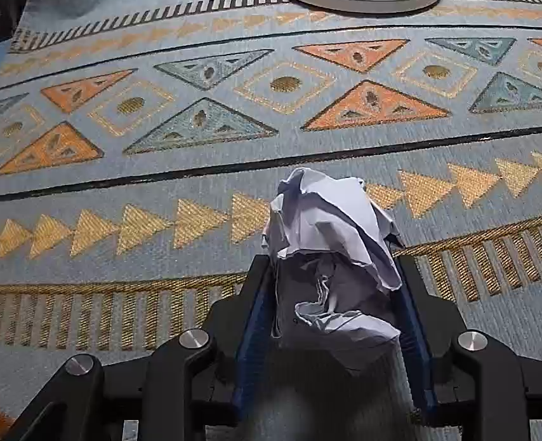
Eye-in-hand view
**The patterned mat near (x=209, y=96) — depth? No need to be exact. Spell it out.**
Nine inches

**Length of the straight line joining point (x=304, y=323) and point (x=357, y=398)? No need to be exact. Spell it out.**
Two inches

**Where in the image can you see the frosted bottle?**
Not in view

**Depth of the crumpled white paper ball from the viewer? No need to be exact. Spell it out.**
Four inches

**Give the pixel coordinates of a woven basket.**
Woven basket not found

